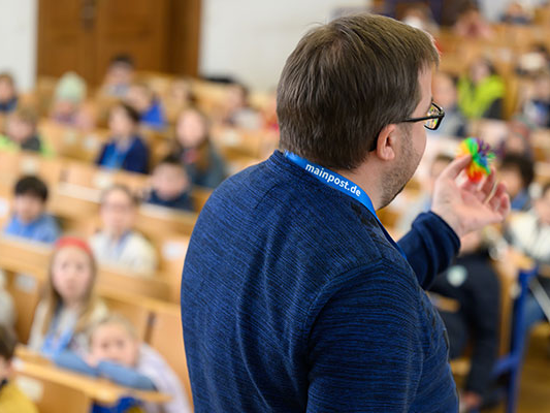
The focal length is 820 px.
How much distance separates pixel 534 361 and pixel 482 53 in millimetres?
5774

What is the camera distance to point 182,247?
3678 mm

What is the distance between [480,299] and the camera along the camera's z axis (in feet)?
10.8

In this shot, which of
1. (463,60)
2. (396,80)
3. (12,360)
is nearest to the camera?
(396,80)

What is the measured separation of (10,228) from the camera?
4.09m

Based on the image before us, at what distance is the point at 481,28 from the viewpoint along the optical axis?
35.4ft

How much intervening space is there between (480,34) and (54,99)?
19.1 feet

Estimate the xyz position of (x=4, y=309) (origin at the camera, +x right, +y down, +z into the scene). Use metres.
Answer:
(-1.07, 0.41, 3.22)

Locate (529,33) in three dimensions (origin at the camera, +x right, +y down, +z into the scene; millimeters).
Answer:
(3230, -2192, 10554)

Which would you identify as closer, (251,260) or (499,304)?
(251,260)

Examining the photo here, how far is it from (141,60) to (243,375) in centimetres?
913

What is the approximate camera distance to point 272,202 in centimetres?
96

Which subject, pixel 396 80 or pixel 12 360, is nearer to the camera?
pixel 396 80

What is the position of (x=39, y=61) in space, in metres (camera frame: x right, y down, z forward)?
(-2.38, -1.46, 8.25)

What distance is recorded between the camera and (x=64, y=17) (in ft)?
27.7

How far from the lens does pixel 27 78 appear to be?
26.6 feet

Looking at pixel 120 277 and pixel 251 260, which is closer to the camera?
pixel 251 260

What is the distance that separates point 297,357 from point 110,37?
28.7 ft

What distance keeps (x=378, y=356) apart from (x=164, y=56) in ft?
31.1

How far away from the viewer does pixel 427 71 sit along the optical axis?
0.97m

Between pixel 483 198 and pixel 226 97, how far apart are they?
6.26 metres

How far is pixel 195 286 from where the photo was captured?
1061mm

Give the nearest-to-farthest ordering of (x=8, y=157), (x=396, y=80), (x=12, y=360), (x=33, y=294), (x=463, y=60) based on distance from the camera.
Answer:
(x=396, y=80) → (x=12, y=360) → (x=33, y=294) → (x=8, y=157) → (x=463, y=60)
